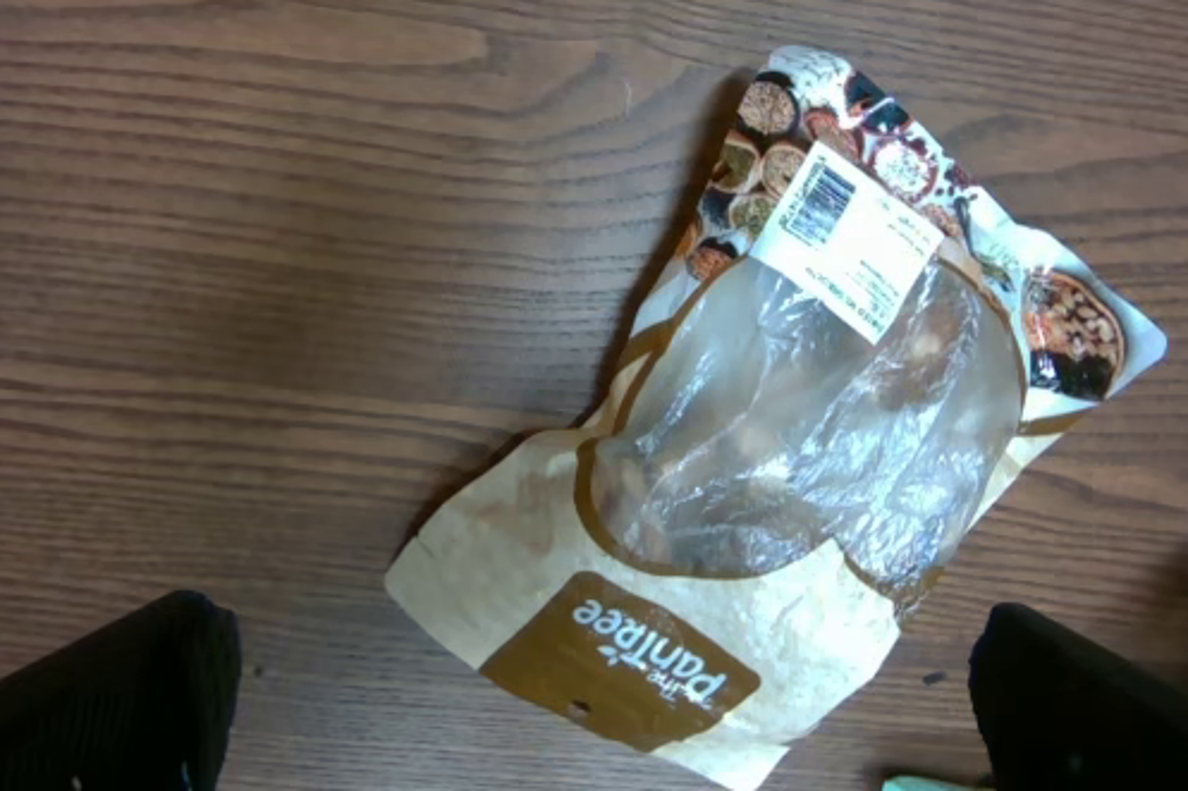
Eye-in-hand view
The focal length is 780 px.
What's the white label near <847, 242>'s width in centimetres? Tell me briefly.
My estimate is 4.3cm.

